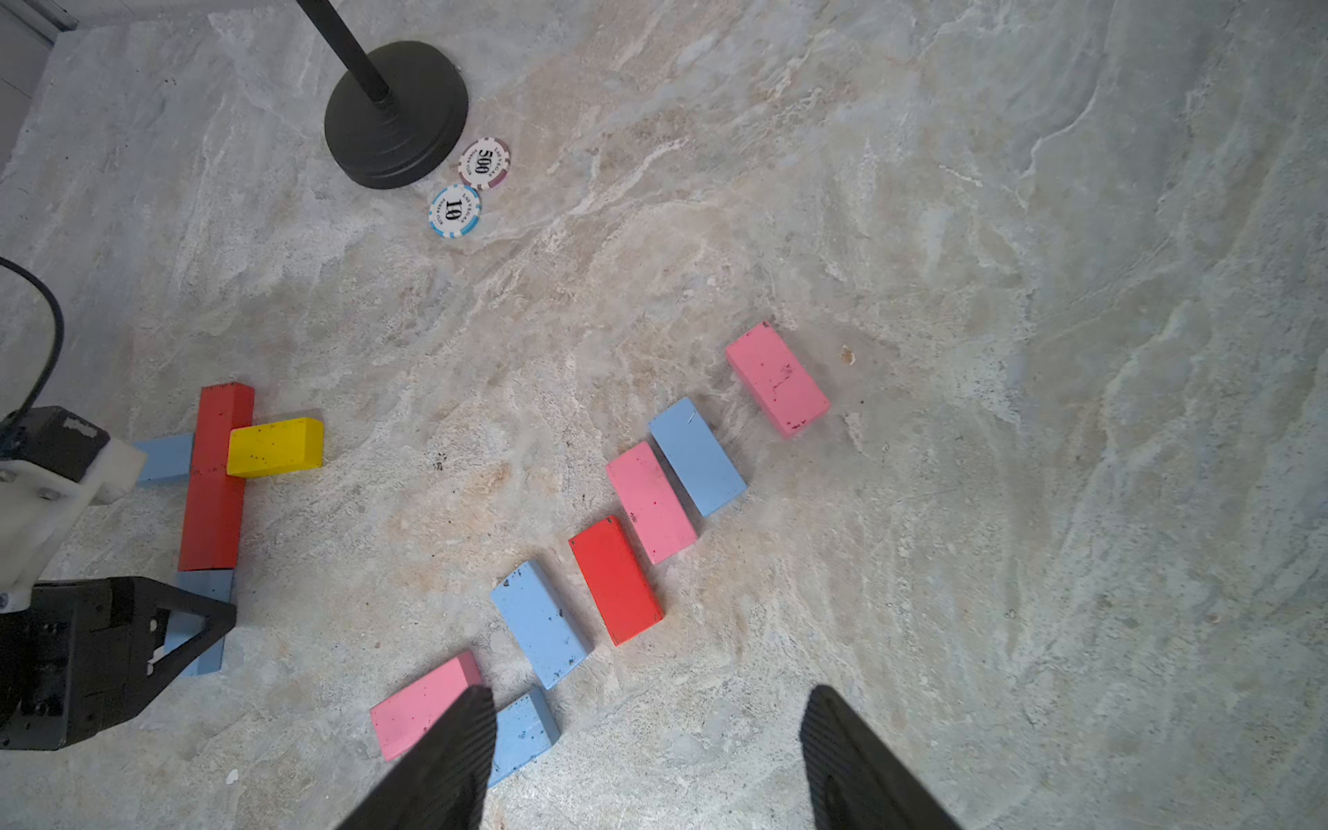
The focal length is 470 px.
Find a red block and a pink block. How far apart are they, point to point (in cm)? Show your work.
Red block: at (615, 580), depth ≈ 25.7 cm
Pink block: at (666, 531), depth ≈ 25.7 cm
Difference across the image ≈ 3.7 cm
Depth difference = 25.7 − 25.7 = 0.0 cm
Straight-line distance = √(difference across the image² + depth difference²) = √(3.7² + 0.0²) = 3.7 cm
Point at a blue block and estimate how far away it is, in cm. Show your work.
Location: (707, 474)
Opposite edges: (665, 410), (725, 502)
Size in the image = √((725 − 665)² + (502 − 410)²) = 110 px
Actual size ≈ 5.9 cm
Depth = focal length × actual size ÷ size in the image = 470 × 5.9 ÷ 110 = 25.2 cm
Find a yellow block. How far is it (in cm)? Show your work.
Location: (279, 447)
Opposite edges: (228, 456), (323, 440)
Size in the image = √((323 − 228)² + (456 − 440)²) = 96 px
Actual size ≈ 6.5 cm
Depth = focal length × actual size ÷ size in the image = 470 × 6.5 ÷ 96 = 31.8 cm
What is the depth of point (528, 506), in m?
0.288
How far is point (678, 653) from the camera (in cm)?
25.6
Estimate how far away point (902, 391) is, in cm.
26.2
